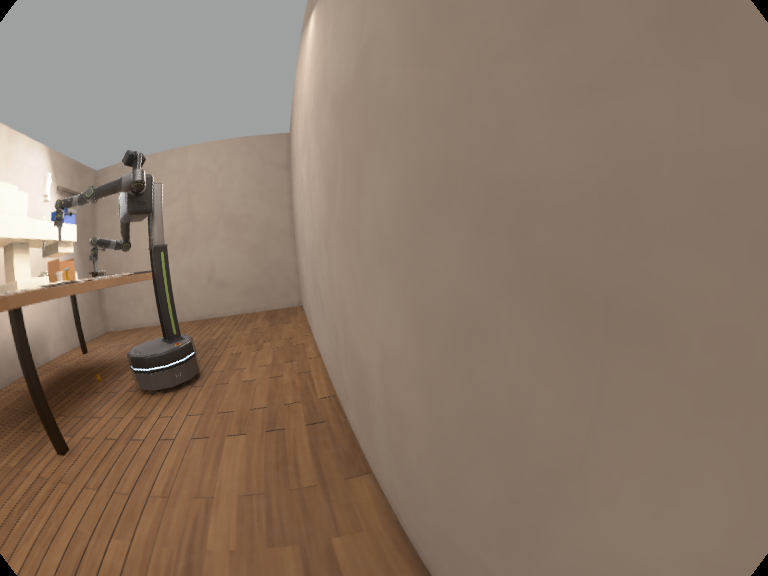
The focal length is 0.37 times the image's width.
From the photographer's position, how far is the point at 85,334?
2326 millimetres

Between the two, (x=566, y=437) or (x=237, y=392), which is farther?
(x=237, y=392)

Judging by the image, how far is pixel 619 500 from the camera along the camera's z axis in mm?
89

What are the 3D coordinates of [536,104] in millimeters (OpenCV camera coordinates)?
(92, -111, 128)

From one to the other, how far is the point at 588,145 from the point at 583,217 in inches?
1.54

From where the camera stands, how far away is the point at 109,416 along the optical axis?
919mm

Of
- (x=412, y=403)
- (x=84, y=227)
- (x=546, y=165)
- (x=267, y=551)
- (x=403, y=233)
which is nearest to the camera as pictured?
(x=546, y=165)

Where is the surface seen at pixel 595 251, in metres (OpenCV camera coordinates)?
(0.109, -0.019, 0.116)

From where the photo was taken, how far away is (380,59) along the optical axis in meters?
0.320

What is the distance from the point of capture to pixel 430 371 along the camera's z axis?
12.62 inches

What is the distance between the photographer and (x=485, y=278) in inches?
8.22

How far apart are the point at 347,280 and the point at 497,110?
574 mm

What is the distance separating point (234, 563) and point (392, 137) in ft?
3.188

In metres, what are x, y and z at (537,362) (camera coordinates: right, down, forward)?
(0.102, 0.050, 0.164)

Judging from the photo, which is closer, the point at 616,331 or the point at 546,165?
the point at 616,331

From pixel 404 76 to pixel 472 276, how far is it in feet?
0.823

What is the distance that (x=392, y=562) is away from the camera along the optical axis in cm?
44.0

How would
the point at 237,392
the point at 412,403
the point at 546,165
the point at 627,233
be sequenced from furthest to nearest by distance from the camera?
1. the point at 237,392
2. the point at 412,403
3. the point at 546,165
4. the point at 627,233

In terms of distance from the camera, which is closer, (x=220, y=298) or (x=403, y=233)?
(x=403, y=233)

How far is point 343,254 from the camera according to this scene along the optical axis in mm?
704

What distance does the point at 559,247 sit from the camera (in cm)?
13.9

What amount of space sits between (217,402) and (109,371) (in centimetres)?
147.3

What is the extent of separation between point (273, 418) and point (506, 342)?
124.8cm
